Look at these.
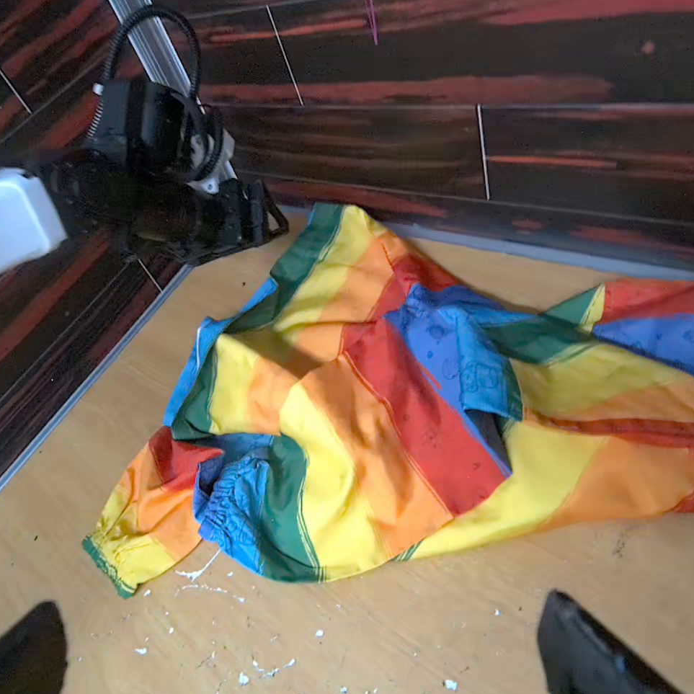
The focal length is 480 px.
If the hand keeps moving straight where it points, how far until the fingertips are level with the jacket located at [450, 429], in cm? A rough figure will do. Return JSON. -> {"estimate_cm": 26}
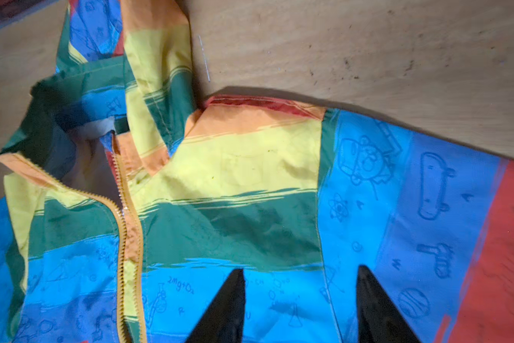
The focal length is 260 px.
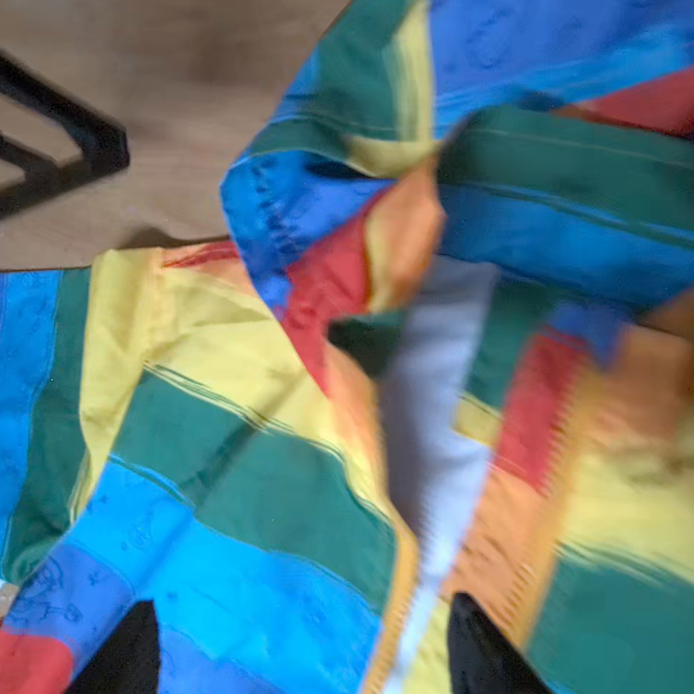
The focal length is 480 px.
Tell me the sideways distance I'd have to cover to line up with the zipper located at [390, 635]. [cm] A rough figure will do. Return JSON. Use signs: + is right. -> {"right_cm": 4}
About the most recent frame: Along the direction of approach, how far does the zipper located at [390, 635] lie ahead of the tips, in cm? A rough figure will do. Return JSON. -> {"estimate_cm": 7}
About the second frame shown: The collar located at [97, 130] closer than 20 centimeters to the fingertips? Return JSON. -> {"estimate": false}
